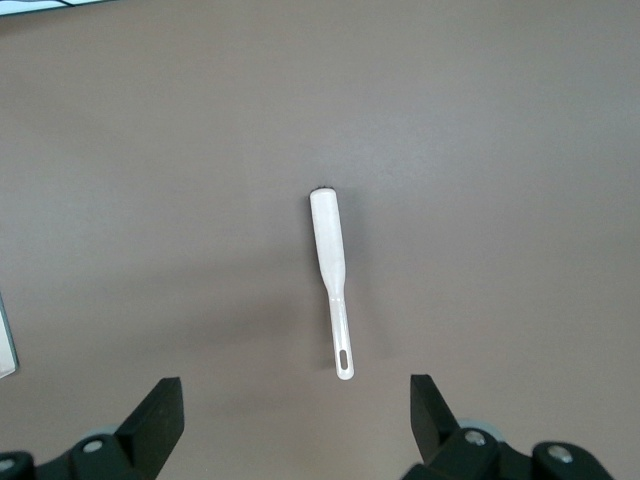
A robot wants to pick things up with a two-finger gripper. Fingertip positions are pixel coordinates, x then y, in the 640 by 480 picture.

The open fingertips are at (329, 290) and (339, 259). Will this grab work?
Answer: No

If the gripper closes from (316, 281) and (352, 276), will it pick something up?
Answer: Yes

